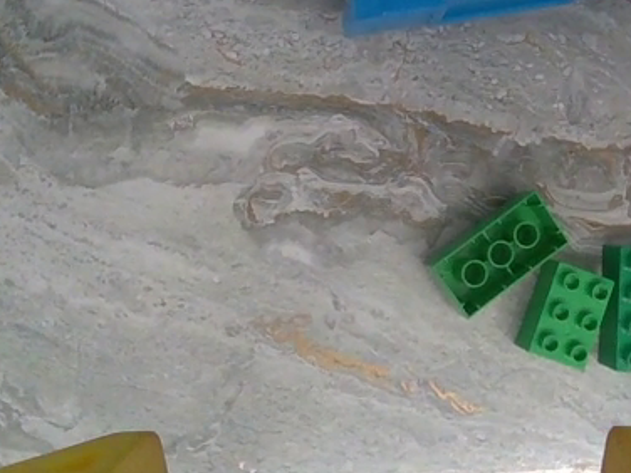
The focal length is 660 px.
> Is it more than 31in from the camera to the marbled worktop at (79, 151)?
no
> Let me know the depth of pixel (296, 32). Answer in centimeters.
about 32.3cm
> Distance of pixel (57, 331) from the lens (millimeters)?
about 322mm
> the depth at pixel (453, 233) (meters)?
about 0.332m
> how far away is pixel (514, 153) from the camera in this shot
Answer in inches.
about 13.1in
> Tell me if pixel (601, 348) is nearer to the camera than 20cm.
no
